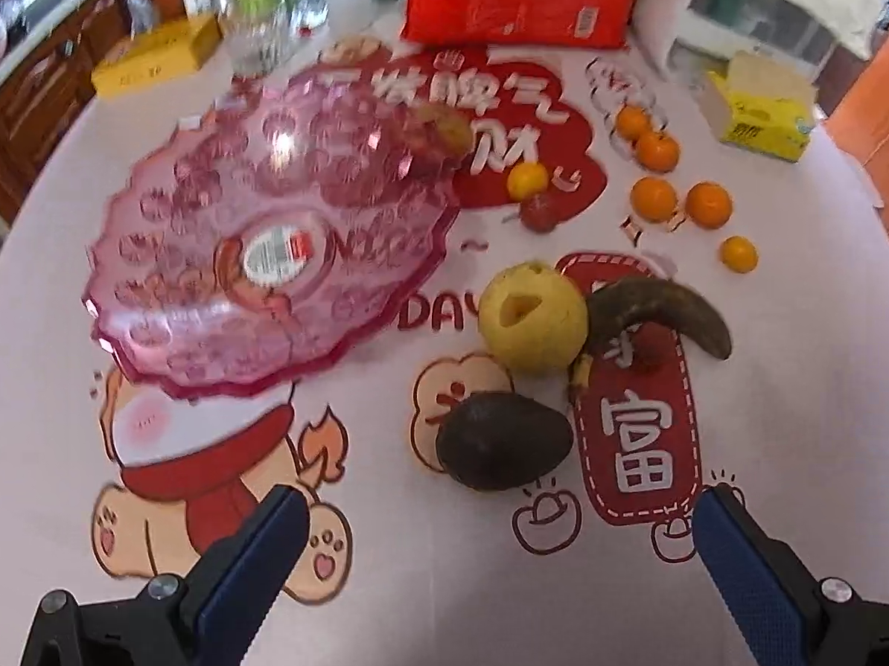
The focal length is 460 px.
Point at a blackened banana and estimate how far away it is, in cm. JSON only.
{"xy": [663, 315], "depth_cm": 31.8}
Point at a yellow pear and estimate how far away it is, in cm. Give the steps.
Position in the image: (534, 318)
Edges: (533, 261), (533, 375)
Size in pixels = 375 - 261 = 114 px
Physical size ~ 7.0 cm
Depth = focal length * physical size / size in pixels = 460 * 7.0 / 114 = 28.2 cm
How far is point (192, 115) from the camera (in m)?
0.393
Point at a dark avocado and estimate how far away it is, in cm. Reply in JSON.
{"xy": [502, 441], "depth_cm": 24.5}
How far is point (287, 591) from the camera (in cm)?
23.3
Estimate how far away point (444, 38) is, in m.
0.442
